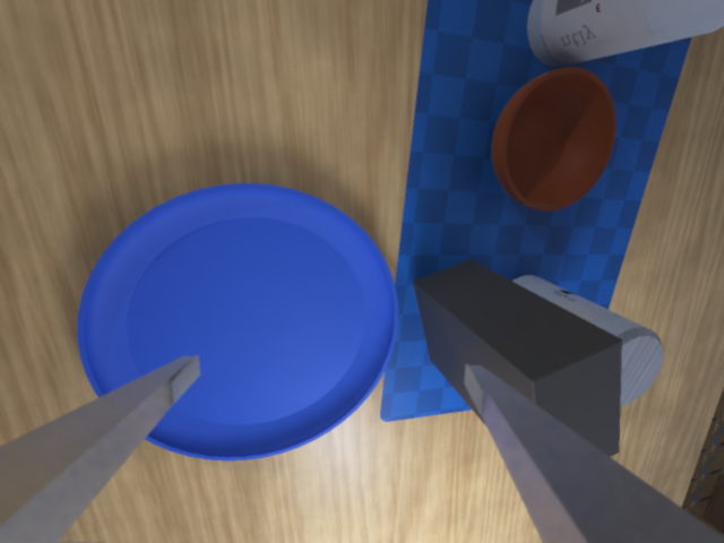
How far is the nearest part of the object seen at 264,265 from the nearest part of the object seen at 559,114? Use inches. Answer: approximately 4.3 inches
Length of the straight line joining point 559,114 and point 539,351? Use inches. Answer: approximately 8.5 inches
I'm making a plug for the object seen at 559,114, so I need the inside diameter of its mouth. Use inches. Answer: approximately 3.9 inches
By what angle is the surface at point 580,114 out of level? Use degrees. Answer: approximately 54 deg
